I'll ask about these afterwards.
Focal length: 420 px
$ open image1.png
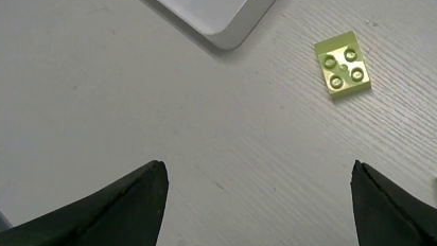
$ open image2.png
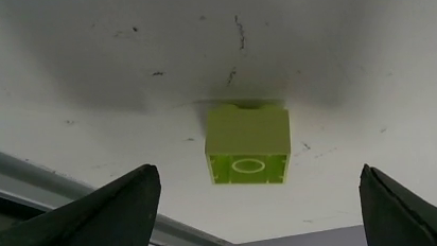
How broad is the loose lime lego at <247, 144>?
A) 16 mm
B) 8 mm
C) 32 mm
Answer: C
